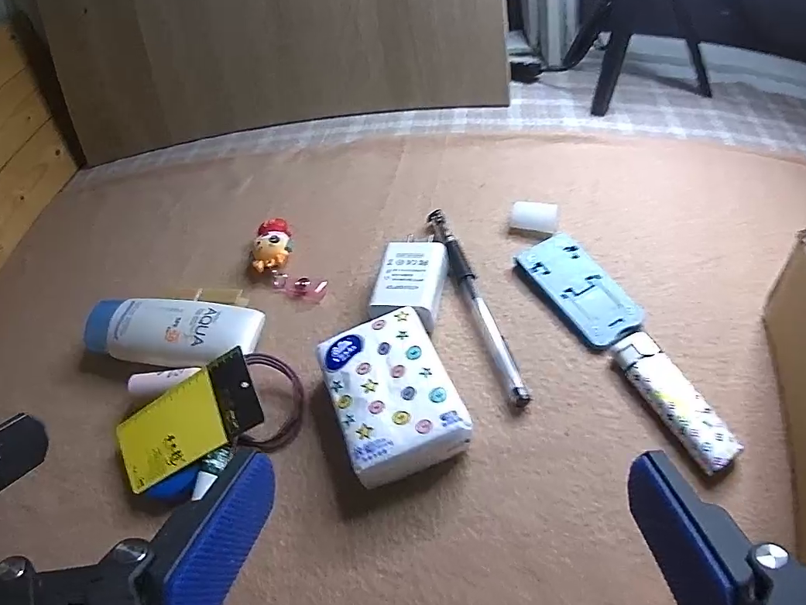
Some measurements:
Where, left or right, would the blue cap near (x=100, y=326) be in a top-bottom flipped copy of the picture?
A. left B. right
A

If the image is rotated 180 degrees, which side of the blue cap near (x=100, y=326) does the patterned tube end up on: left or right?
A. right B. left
B

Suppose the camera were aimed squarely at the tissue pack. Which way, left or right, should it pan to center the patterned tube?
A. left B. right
B

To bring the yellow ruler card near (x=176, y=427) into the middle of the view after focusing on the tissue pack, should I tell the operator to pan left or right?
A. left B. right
A

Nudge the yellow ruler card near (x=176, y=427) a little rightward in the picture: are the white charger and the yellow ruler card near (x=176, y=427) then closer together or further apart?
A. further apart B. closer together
B

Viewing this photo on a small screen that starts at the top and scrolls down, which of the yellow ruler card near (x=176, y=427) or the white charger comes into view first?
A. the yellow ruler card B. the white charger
B

